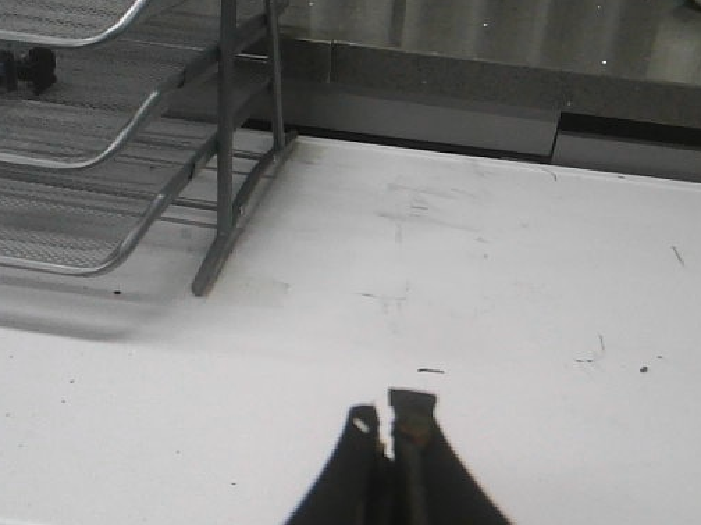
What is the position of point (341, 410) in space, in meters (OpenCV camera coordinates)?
(-0.005, 0.077, 0.358)

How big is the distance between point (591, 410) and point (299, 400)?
159 millimetres

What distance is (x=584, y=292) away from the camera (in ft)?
1.567

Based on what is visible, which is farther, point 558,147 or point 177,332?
point 558,147

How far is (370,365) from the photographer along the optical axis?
0.391m

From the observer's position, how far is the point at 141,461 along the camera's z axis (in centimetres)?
32.0

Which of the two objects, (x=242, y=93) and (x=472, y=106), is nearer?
(x=242, y=93)

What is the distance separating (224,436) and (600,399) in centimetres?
20.6

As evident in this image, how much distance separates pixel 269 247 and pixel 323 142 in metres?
0.213

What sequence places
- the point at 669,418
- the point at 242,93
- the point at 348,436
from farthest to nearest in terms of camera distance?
the point at 242,93 → the point at 669,418 → the point at 348,436

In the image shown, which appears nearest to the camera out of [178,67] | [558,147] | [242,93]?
[178,67]

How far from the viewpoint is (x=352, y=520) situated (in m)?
0.078

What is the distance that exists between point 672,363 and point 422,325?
0.154 m

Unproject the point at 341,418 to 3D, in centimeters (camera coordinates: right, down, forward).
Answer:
(-0.5, 8.1, 35.3)

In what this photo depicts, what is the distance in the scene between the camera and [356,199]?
1.900 feet

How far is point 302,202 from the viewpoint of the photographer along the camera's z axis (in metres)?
0.566

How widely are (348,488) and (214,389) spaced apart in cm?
29.2

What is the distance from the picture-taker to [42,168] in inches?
13.86

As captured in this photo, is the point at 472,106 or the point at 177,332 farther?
the point at 472,106

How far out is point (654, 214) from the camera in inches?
23.52

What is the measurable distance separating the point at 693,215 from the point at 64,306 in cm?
51.3

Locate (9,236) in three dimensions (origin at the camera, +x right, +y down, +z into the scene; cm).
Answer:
(-22.8, -1.7, 47.2)

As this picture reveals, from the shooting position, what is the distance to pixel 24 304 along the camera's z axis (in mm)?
415
